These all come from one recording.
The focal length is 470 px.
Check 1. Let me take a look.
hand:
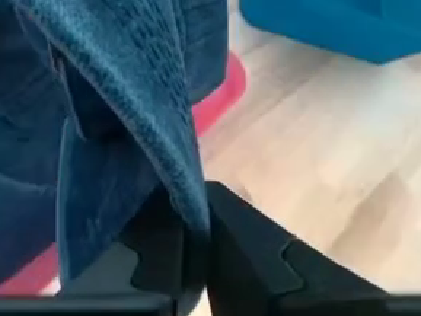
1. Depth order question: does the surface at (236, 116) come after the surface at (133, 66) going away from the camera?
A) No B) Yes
B) Yes
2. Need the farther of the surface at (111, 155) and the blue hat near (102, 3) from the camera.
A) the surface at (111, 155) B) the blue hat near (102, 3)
A) the surface at (111, 155)
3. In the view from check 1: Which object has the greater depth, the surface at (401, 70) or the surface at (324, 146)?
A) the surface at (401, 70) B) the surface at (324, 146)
A) the surface at (401, 70)
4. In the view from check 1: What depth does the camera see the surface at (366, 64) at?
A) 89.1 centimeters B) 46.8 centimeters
B) 46.8 centimeters
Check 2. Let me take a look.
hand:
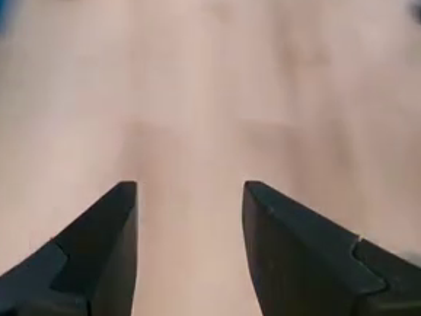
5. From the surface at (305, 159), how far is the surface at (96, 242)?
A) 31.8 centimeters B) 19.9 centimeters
A) 31.8 centimeters
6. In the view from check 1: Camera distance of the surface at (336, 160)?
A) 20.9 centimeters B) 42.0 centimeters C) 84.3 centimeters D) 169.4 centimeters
B) 42.0 centimeters
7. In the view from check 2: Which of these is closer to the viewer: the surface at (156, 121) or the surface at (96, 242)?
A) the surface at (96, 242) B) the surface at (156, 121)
A) the surface at (96, 242)
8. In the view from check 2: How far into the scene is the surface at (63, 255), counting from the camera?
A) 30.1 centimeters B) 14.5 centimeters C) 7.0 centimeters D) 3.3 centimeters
C) 7.0 centimeters
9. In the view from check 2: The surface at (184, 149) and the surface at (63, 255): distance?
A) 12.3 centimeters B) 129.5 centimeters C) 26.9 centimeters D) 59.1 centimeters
C) 26.9 centimeters
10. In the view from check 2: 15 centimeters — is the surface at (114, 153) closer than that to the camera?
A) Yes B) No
B) No
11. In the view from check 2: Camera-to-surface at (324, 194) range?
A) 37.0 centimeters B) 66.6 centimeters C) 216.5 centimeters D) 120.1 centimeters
A) 37.0 centimeters
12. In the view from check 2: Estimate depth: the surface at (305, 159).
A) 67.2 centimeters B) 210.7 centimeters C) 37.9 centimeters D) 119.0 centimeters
C) 37.9 centimeters
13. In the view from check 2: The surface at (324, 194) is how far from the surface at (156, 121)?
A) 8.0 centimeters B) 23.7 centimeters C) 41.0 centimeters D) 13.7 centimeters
D) 13.7 centimeters
